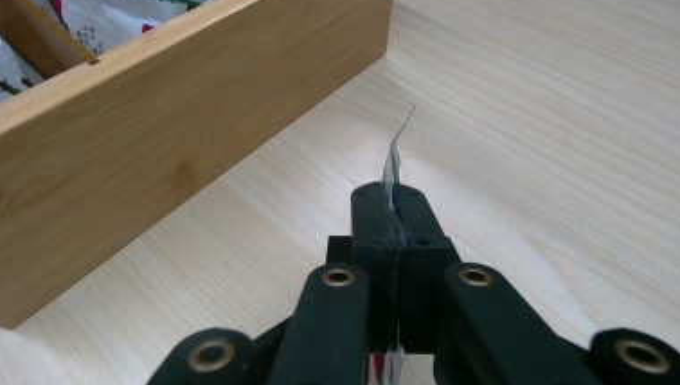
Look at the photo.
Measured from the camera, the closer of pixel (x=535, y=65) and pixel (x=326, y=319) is pixel (x=326, y=319).
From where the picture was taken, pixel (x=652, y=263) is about seventeen centimetres away.
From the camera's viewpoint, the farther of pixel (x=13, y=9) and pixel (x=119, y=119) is pixel (x=13, y=9).
